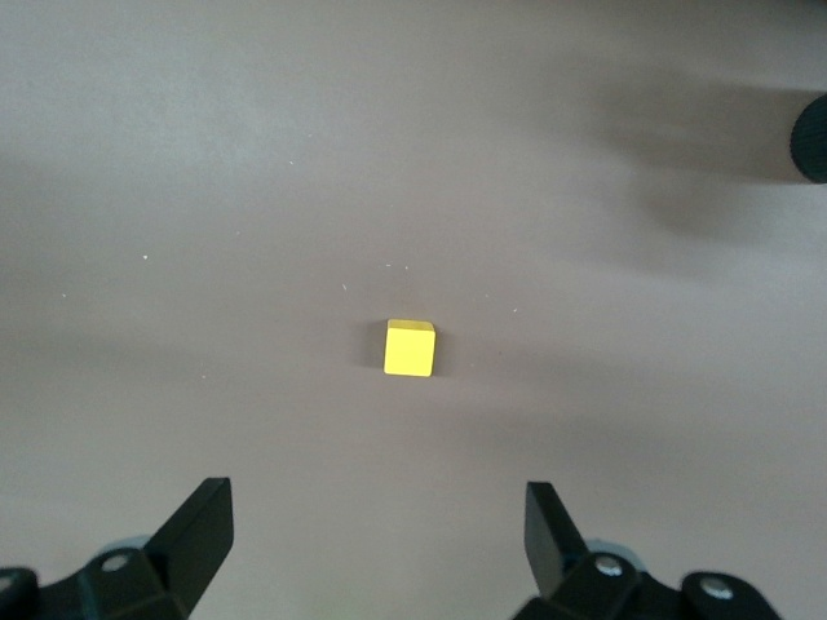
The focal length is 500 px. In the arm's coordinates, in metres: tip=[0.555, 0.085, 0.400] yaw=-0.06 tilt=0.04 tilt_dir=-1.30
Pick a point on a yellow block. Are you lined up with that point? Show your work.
Yellow block: at (411, 339)
Spot straight below the gripper: (398, 309)
Gap right in the image: about 0.013 m
Gap up in the image: about -0.023 m
Image right, in the arm's axes = (cos(yaw), sin(yaw)) = (cos(-0.06), sin(-0.06)) = (0.998, -0.060)
Image up, in the arm's axes = (-sin(yaw), cos(yaw)) = (0.060, 0.998)
Move = gap right * image right + gap up * image up = 0.013 * (0.998, -0.060) + (-0.023) * (0.060, 0.998) = (0.012, -0.024) m
Goal = tip + move = (0.555, 0.085) + (0.012, -0.024) = (0.567, 0.061) m
Length of the move = sqrt(0.012^2 + (-0.024)^2) = 0.027 m
Lined up (within 0.02 m)? 0.027 >= 0.02, so no
